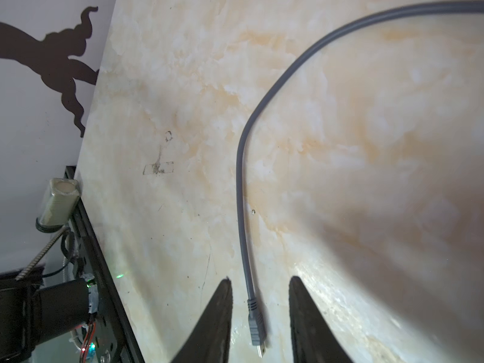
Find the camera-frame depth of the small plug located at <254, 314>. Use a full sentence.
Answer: The small plug located at <254, 314> is at a depth of 145 mm.
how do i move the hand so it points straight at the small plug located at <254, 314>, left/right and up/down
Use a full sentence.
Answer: To line the gripper up with the small plug located at <254, 314>, it should move 5 mm to the left and 60 mm down.
